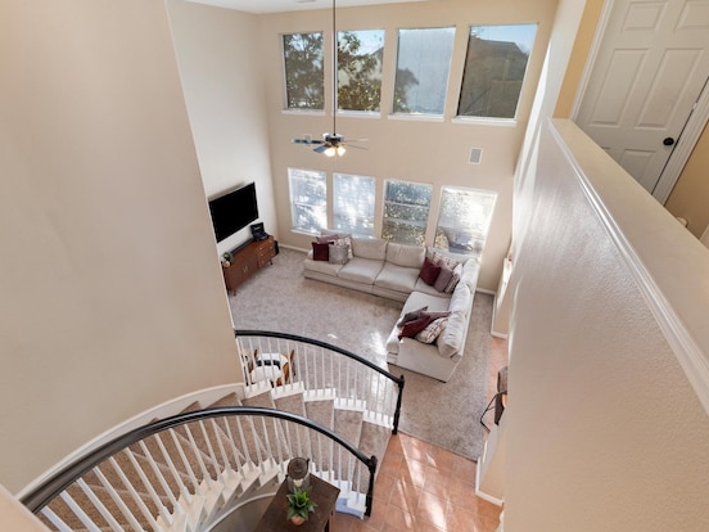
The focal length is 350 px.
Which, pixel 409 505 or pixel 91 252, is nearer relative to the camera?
pixel 91 252

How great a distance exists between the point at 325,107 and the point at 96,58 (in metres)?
5.05

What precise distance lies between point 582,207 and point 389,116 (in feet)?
17.0

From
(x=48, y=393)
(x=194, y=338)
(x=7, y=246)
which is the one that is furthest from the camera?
(x=194, y=338)

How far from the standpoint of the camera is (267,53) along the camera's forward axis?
633 cm

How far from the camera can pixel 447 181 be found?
615cm

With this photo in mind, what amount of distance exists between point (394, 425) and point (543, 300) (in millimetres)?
2748

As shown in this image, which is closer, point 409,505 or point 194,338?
point 194,338

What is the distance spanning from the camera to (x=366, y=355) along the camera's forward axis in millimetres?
5219

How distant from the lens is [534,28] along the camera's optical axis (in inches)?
194

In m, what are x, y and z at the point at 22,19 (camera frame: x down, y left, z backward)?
(-1.06, 1.44, -1.41)

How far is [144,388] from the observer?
98.5 inches

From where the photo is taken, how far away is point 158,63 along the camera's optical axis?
2.02 metres

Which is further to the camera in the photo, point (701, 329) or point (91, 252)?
point (91, 252)

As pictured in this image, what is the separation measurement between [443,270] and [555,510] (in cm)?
505

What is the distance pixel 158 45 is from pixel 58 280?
1.47 meters

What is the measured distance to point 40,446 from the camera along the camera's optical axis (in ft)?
6.19

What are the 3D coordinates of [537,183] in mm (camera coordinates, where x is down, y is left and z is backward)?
(-757, -1658, -3233)

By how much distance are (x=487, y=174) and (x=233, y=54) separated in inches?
186

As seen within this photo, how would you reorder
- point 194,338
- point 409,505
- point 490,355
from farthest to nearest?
point 490,355
point 409,505
point 194,338

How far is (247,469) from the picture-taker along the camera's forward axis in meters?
2.53

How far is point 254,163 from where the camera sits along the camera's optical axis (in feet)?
22.2

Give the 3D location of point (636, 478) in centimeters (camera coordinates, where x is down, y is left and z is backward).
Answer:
(43, -56, -73)
